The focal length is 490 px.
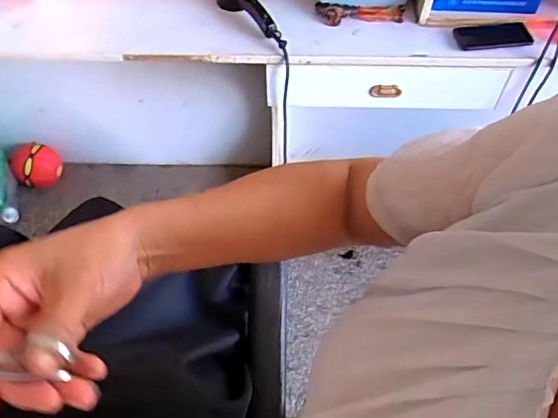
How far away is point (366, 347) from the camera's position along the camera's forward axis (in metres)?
0.297

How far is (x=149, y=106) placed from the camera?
163.1cm

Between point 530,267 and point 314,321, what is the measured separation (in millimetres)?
1292

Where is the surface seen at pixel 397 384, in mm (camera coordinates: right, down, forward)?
(64, 94, 265)

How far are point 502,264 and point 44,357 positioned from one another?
228mm

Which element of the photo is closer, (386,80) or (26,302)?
(26,302)

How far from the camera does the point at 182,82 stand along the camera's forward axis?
152.8cm

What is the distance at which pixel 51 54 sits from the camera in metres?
1.113

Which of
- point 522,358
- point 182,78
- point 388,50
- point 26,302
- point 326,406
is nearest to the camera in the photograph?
point 522,358

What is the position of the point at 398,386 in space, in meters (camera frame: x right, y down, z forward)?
(0.064, 0.095, 0.264)

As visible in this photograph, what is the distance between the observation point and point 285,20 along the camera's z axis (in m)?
1.071

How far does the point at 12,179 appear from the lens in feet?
5.446

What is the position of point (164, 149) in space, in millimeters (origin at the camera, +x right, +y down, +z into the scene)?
(-410, -214, 1770)

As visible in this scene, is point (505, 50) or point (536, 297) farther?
point (505, 50)

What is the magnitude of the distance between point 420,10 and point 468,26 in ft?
0.375

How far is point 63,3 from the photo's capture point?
45.99 inches

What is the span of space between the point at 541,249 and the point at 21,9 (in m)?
1.269

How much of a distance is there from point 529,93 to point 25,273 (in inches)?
45.12

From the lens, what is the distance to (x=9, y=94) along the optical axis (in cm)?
156.4

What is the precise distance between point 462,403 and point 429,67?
950 mm

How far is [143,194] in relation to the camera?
1904 millimetres

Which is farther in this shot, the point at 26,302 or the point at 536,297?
the point at 26,302

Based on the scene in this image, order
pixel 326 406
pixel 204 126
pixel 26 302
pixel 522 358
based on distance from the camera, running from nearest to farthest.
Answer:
1. pixel 522 358
2. pixel 26 302
3. pixel 326 406
4. pixel 204 126
